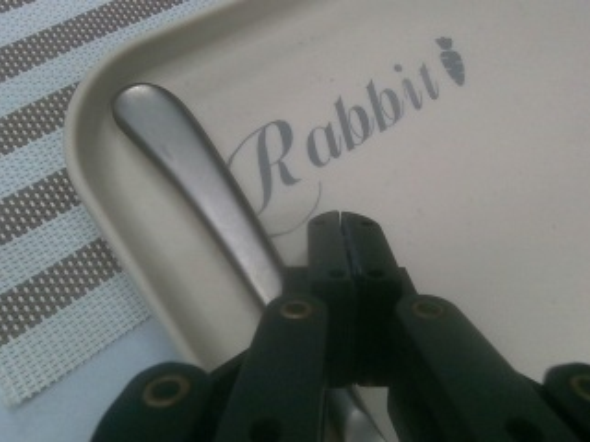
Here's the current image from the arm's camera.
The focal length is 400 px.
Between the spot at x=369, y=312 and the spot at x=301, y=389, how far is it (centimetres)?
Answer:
2.9cm
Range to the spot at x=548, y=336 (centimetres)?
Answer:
11.6cm
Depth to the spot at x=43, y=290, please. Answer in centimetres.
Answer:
10.1cm
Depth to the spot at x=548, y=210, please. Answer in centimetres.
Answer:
12.9cm
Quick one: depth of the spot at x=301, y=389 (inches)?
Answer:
2.0in
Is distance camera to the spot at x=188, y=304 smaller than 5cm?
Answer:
no
